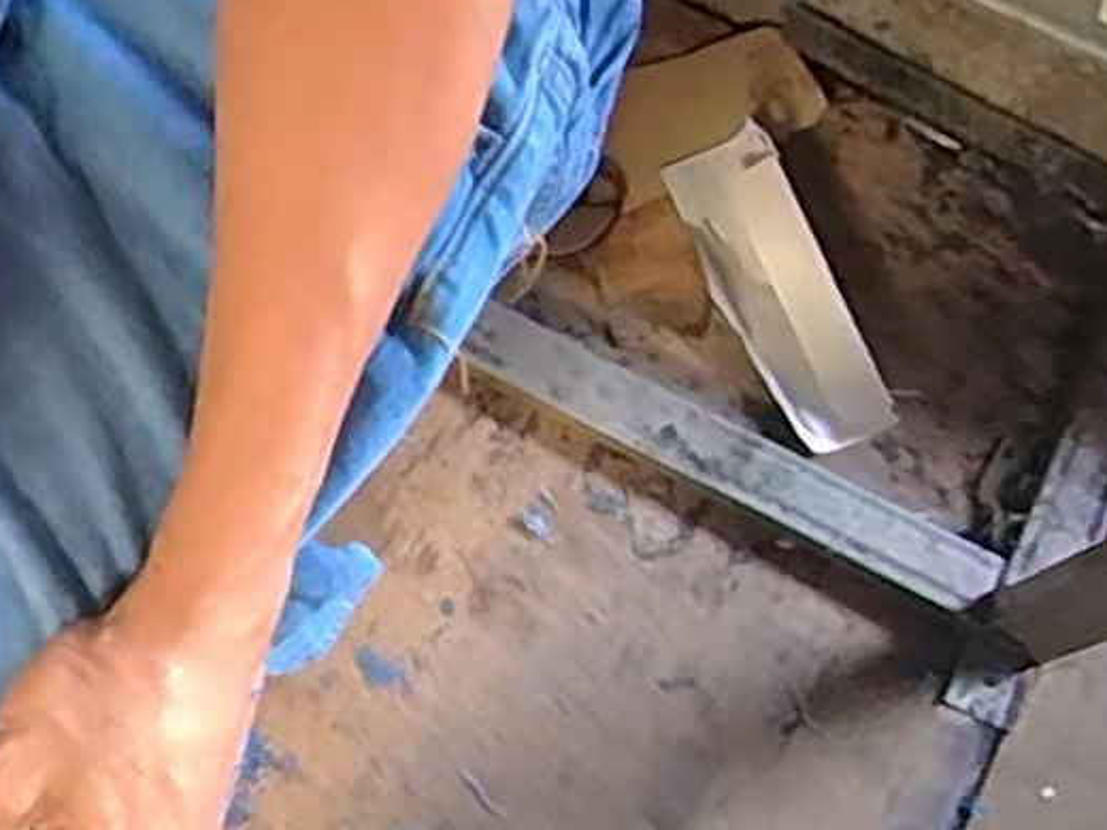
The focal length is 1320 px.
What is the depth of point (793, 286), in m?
1.21
